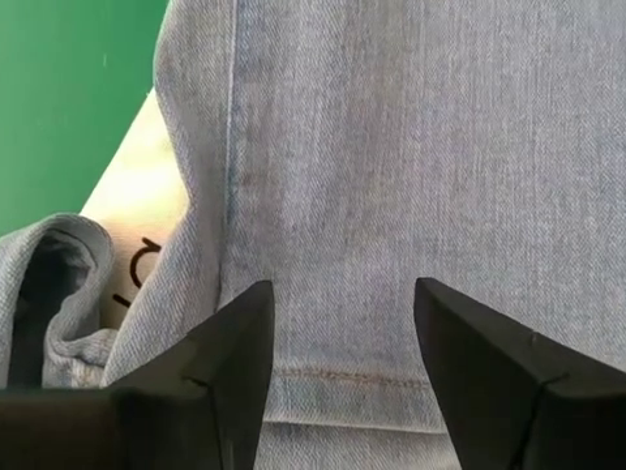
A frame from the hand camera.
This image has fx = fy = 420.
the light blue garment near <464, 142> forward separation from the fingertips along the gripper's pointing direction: 0.04 m
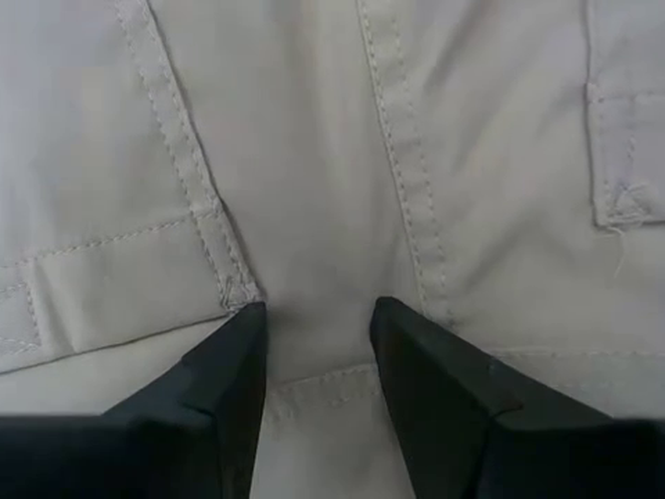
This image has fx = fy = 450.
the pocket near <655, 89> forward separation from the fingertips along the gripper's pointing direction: 0.01 m
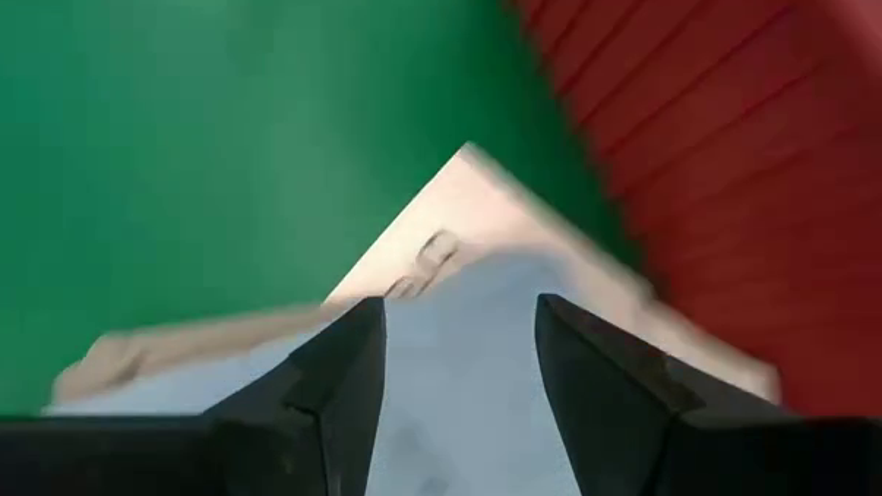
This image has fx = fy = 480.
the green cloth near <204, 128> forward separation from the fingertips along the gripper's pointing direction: 0.22 m
